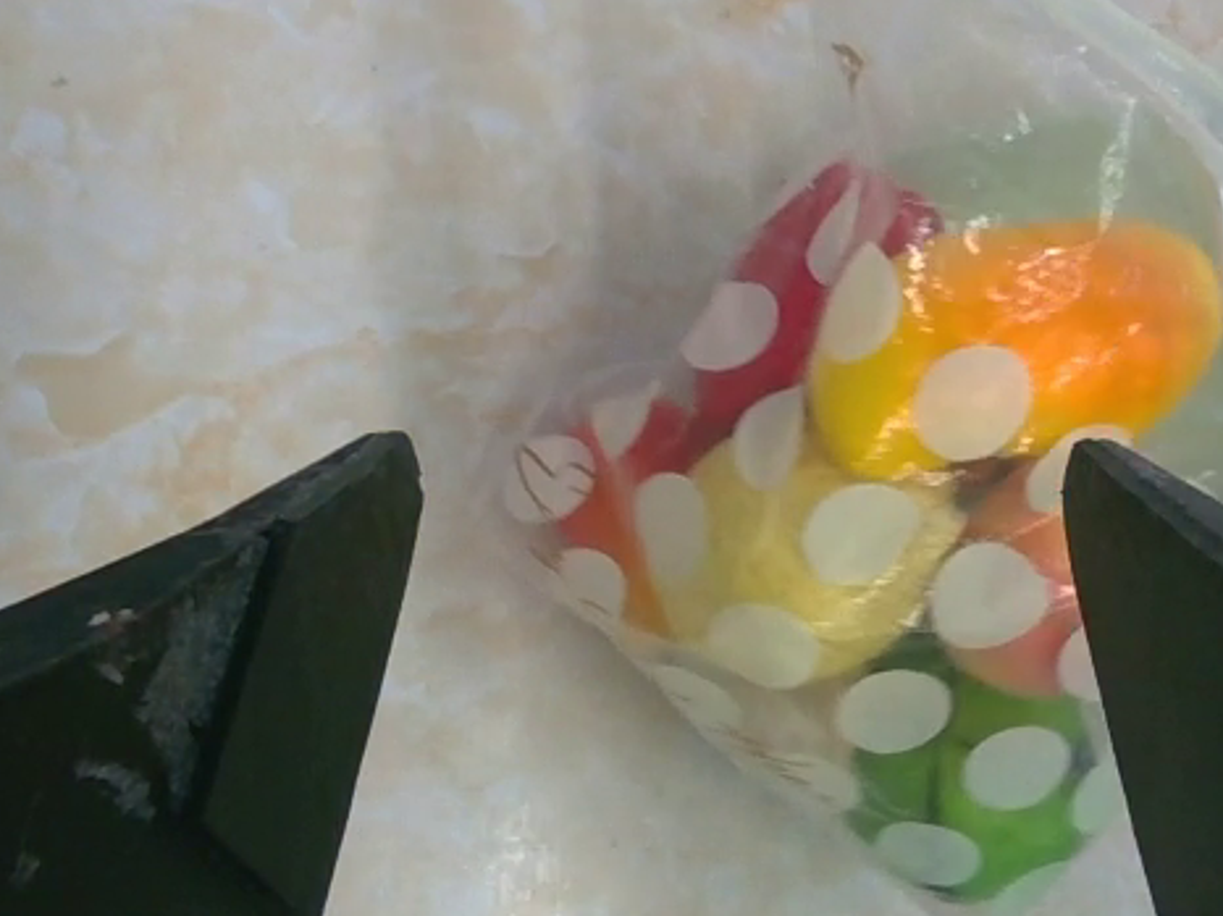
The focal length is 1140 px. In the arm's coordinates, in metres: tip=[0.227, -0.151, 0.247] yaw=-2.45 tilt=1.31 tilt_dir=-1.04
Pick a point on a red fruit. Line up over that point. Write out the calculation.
Red fruit: pixel (749, 342)
Going straight down, the gripper lands at: (318, 646)
Gap right in the picture ≈ 0.070 m
Gap up in the picture ≈ 0.068 m
Picture right, in the arm's axes = (cos(yaw), sin(yaw)) = (cos(-2.45), sin(-2.45)) = (-0.770, -0.638)
Picture up, in the arm's axes = (-sin(yaw), cos(yaw)) = (0.638, -0.770)
Move = gap right × picture right + gap up × picture up = 0.070 × (-0.770, -0.638) + 0.068 × (0.638, -0.770) = (-0.011, -0.097) m
Target = tip + move = (0.227, -0.151) + (-0.011, -0.097) = (0.216, -0.248) m
Distance to move = √((-0.011)² + (-0.097)²) = 0.098 m
Lined up before moving (within 0.02 m)? 0.098 ≥ 0.02, so no
